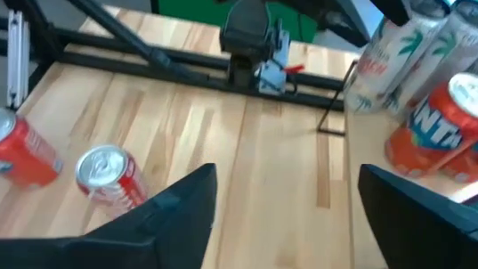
which direction should the robot hand go, and how much, to face the red cola can near x=110, y=182 straight on
Report lengths in mm.

186 to the left and 113 down

Give me the range from the camera to the silver canned beverage near x=397, y=46. Report lengths in mm. Leave out the unit.

299

Which way should I jog the tool to line it up with the silver canned beverage near x=397, y=46, left or right?

right

Give the up/down error between the gripper's forward axis and the silver canned beverage near x=397, y=46, measured in the wrist camera view. Report lengths in mm.

30 up

How far ahead of the fingertips, along the gripper's axis, is the slim can near x=21, y=157? Report lengths in mm. Leave out the unit.

224

How far ahead of your fingertips is the red cola can near x=110, y=182, counting only the way the gripper faces? Report lengths in mm. Leave out the unit.

182

Left or right of the gripper: the slim can near x=21, y=157?

left

